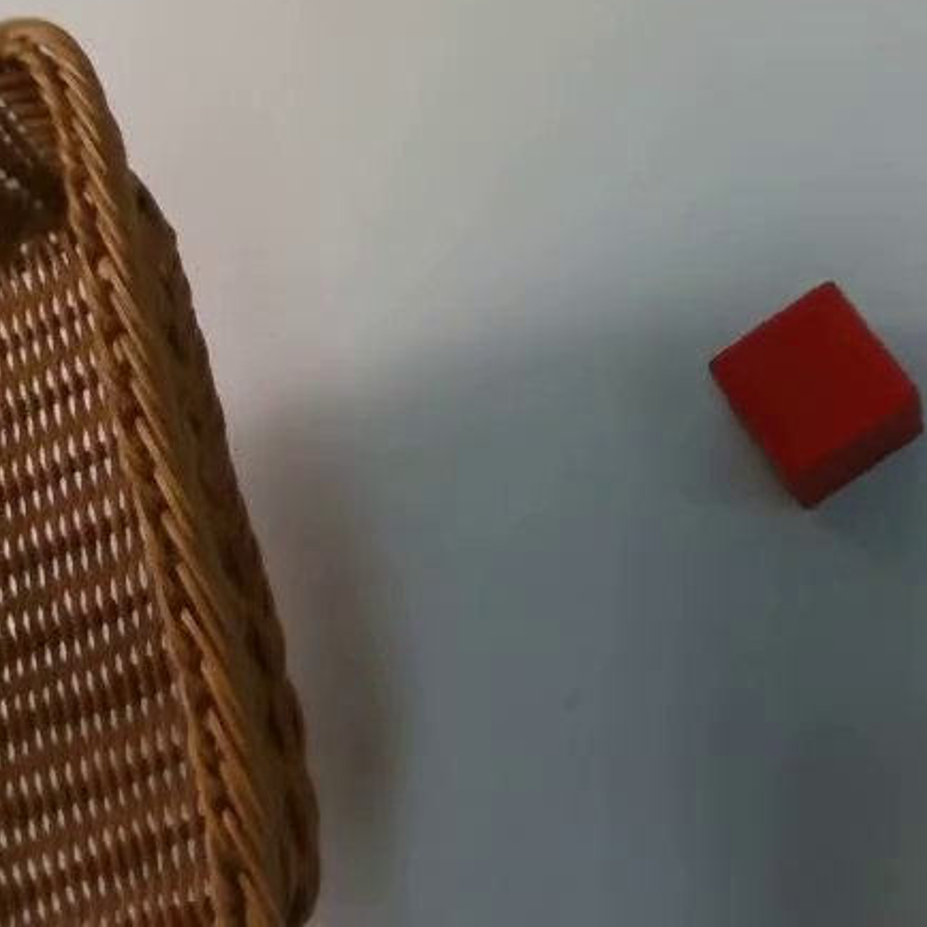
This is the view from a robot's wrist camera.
The red cube at pixel [810, 381] is the target; the vertical direction the basket at pixel [127, 782] needs to travel in the image is up.
Compared with the basket at pixel [127, 782], the red cube at pixel [810, 381] sits to the right in the photo.
